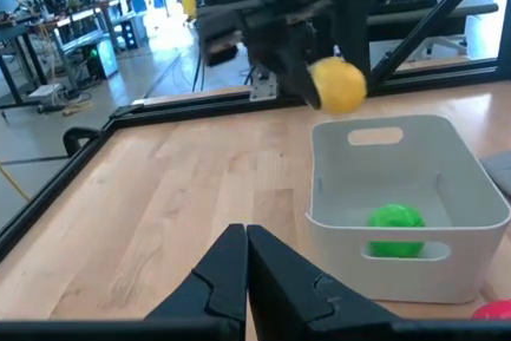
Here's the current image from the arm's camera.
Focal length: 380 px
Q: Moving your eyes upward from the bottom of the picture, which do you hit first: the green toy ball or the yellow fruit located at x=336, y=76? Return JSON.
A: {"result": "the green toy ball"}
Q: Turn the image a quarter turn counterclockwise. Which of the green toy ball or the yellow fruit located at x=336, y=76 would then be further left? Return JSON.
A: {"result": "the yellow fruit"}
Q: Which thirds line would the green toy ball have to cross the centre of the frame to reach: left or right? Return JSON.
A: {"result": "left"}
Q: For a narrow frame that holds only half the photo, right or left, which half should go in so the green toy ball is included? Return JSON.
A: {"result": "right"}
